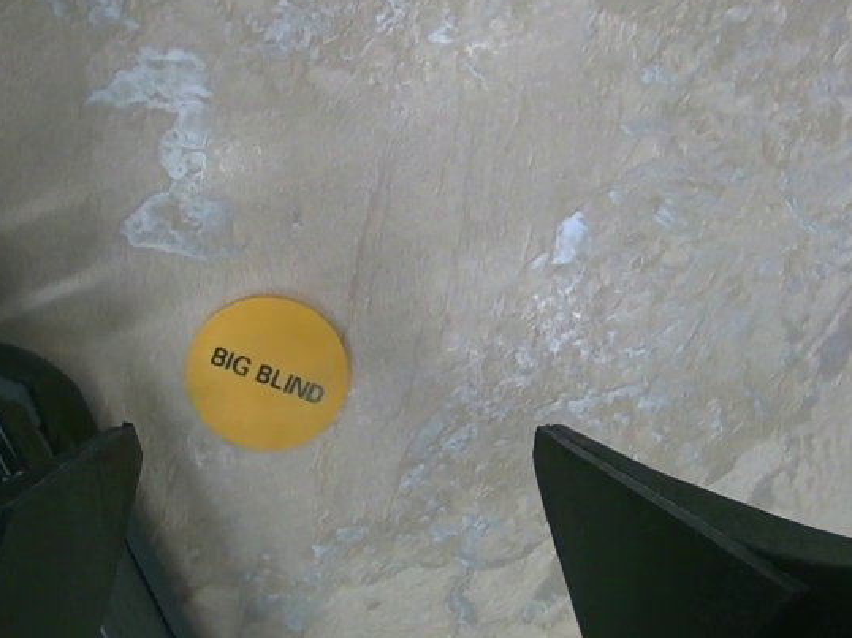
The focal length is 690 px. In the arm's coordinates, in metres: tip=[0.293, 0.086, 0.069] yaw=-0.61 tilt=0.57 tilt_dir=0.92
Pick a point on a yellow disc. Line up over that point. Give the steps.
Yellow disc: pixel (268, 361)
Where the gripper would land: (331, 356)
Gap right in the picture: about -0.019 m
Gap up in the picture: about -0.001 m
Picture right, in the arm's axes = (cos(yaw), sin(yaw)) = (cos(-0.61), sin(-0.61)) = (0.820, -0.573)
Picture up, in the arm's axes = (-sin(yaw), cos(yaw)) = (0.573, 0.820)
Move = gap right * picture right + gap up * picture up = -0.019 * (0.820, -0.573) + (-0.001) * (0.573, 0.820) = (-0.016, 0.010) m
Goal = tip + move = (0.293, 0.086) + (-0.016, 0.010) = (0.277, 0.096) m
Length of the move = sqrt((-0.016)^2 + 0.010^2) = 0.019 m
Lined up before the move (within 0.02 m)? 0.019 < 0.02, so yes
